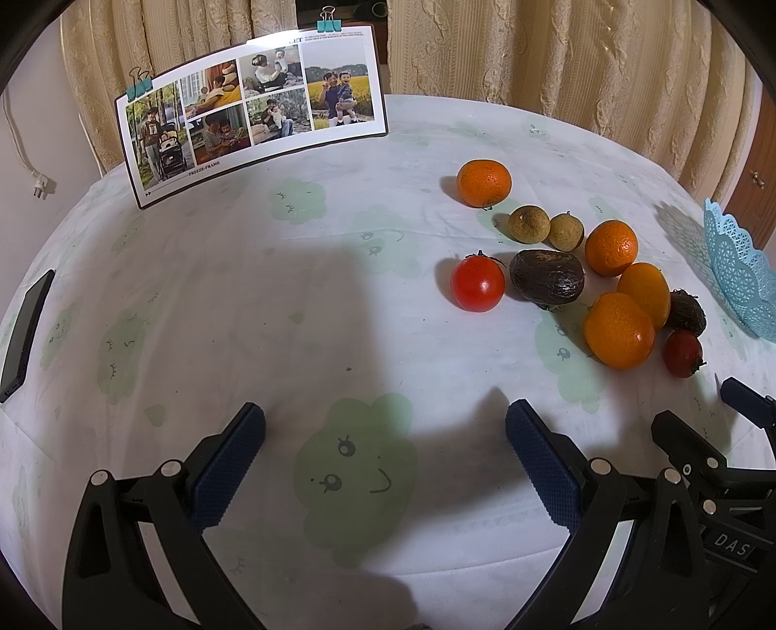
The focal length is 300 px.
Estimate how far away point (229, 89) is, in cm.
20.1
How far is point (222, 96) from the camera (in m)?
0.202
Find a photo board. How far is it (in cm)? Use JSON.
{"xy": [252, 111], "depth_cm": 22.5}
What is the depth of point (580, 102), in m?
0.443
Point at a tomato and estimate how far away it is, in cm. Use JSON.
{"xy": [477, 283], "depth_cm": 13.0}
